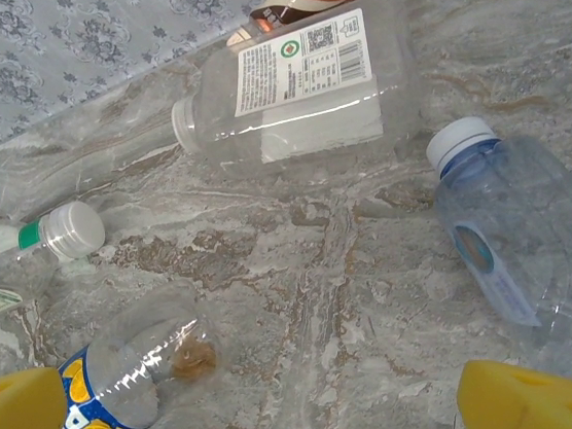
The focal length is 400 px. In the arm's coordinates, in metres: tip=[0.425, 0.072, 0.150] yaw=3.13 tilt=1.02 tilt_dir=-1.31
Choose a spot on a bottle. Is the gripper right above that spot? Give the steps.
Bottle: pixel (1, 262)
Spot straight below the gripper: (368, 422)
Offset right in the picture: about -0.238 m
Offset up in the picture: about 0.112 m
Picture right, in the arm's axes = (cos(yaw), sin(yaw)) = (cos(3.13), sin(3.13)) = (-1.000, 0.012)
Picture up, in the arm's axes = (-sin(yaw), cos(yaw)) = (-0.012, -1.000)
Move = offset right * picture right + offset up * picture up = -0.238 * (-1.000, 0.012) + 0.112 * (-0.012, -1.000) = (0.237, -0.115) m
Goal = tip + move = (0.425, 0.072) + (0.237, -0.115) = (0.662, -0.043) m
Distance to move = sqrt(0.237^2 + (-0.115)^2) = 0.263 m
Lined up (within 0.02 m)? 0.263 >= 0.02, so no
